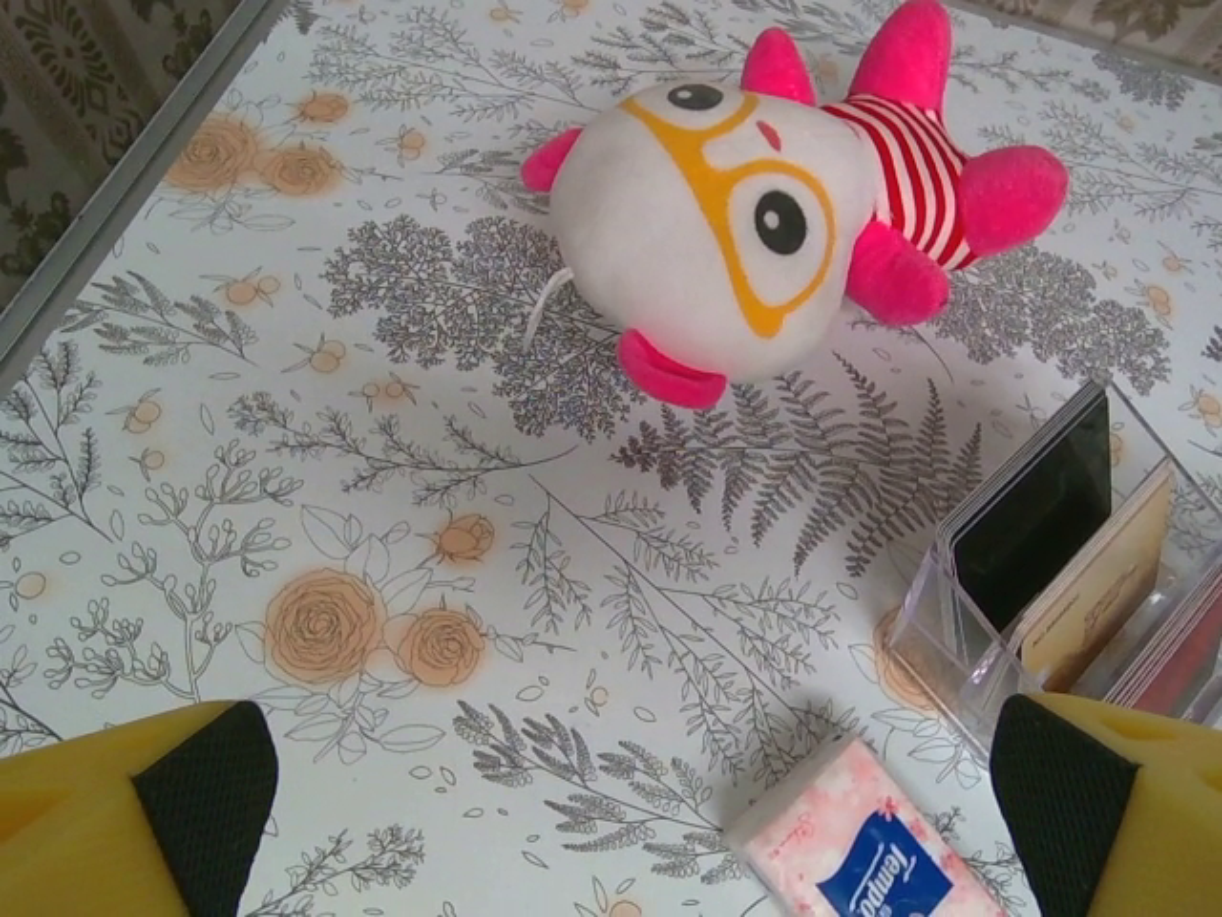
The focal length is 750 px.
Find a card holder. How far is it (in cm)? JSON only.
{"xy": [948, 644], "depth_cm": 23.9}
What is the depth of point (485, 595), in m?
0.27
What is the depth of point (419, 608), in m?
0.26
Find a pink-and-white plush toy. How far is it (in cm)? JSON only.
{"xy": [722, 214], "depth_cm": 24.1}
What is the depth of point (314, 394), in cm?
28.8
